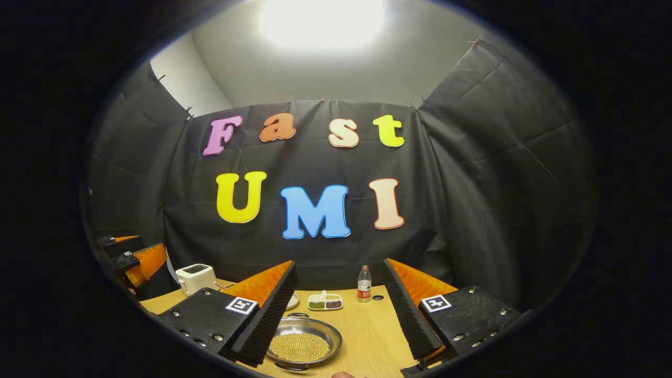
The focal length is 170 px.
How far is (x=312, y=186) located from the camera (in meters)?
0.880

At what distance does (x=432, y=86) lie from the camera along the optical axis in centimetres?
160.0

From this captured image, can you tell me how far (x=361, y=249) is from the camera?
32.58 inches

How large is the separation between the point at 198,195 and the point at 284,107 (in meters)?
0.863

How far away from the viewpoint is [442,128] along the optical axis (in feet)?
2.607

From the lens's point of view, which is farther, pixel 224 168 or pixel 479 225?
pixel 224 168

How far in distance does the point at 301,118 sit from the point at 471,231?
118.8 centimetres

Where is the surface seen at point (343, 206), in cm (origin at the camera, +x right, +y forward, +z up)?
(3.0, 86.4, -7.8)

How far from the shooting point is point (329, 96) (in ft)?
7.058

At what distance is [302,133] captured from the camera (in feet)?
3.089

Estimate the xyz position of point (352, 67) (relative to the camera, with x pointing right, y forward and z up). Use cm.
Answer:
(18.5, 155.1, 177.9)

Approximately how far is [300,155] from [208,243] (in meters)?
0.815

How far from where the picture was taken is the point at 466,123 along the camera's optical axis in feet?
2.006

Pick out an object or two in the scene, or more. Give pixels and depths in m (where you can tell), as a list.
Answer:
- white toaster [195, 277]
- bottle [364, 284]: 0.632 m
- pot [303, 340]
- divided dish [325, 302]: 0.625 m

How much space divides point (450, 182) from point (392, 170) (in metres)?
0.341

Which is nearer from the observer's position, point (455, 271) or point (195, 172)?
point (455, 271)

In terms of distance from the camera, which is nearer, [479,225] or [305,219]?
[479,225]

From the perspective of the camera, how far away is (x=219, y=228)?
0.772 meters
